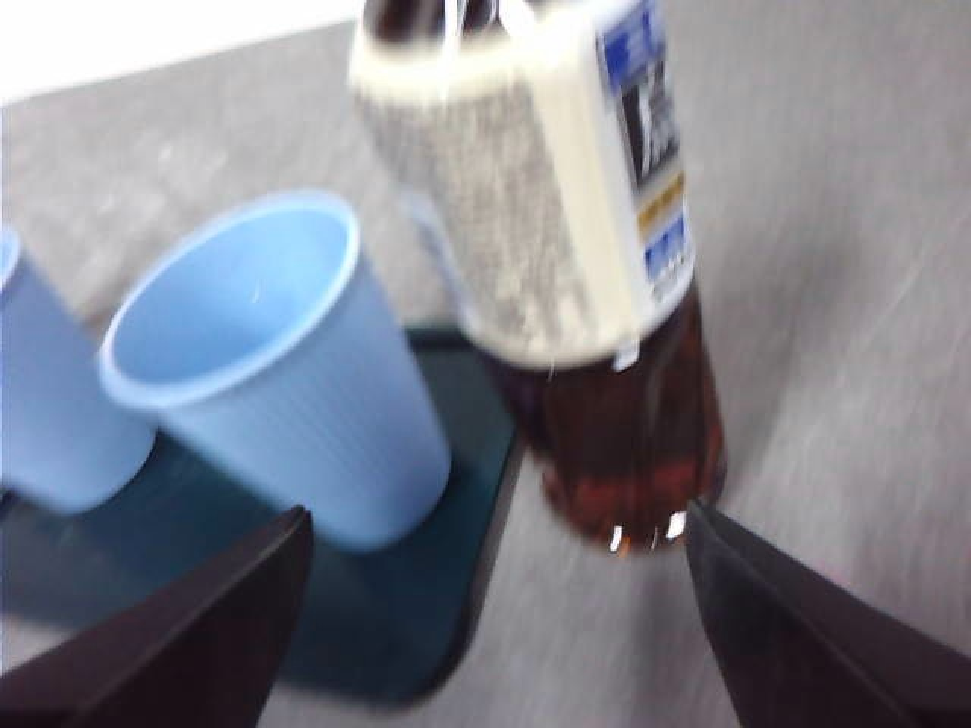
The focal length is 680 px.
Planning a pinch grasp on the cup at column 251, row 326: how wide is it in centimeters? 7.8cm
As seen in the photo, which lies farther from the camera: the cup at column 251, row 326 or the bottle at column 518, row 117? the cup
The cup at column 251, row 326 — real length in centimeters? 11.6cm
